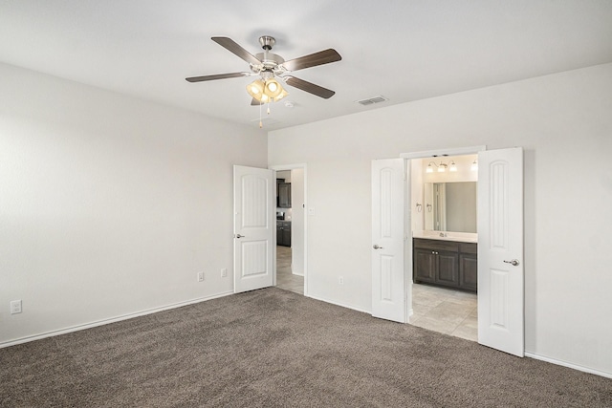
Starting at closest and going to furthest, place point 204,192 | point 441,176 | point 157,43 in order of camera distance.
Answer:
point 157,43 → point 204,192 → point 441,176

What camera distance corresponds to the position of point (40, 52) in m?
2.82

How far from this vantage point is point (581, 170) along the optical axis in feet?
9.64

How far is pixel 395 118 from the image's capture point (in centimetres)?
416

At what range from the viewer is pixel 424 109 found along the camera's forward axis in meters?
3.92

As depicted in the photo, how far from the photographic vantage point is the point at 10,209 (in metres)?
3.15

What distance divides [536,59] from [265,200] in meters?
3.97

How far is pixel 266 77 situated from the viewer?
8.73 ft

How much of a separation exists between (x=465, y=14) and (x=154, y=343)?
3928 millimetres

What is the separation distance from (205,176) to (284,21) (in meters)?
2.97

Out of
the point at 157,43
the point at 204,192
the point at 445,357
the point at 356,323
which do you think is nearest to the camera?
the point at 157,43

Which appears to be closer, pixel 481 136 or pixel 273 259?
pixel 481 136

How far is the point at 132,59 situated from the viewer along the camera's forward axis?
2910 millimetres

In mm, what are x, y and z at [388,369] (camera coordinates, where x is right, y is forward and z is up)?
(727, 2840, -1455)

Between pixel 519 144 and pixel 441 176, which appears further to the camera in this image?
pixel 441 176

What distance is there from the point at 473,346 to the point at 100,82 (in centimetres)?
485

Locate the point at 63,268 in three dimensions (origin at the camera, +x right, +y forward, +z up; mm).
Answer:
(-2608, 3475, -689)

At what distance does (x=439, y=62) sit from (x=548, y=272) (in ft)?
7.35

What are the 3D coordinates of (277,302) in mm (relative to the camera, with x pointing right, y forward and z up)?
(-411, 4703, -1434)

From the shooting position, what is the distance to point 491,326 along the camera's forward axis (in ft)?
10.8

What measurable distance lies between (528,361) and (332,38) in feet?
11.1

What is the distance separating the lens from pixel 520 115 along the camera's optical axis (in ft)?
10.7

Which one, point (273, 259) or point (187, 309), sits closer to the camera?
point (187, 309)
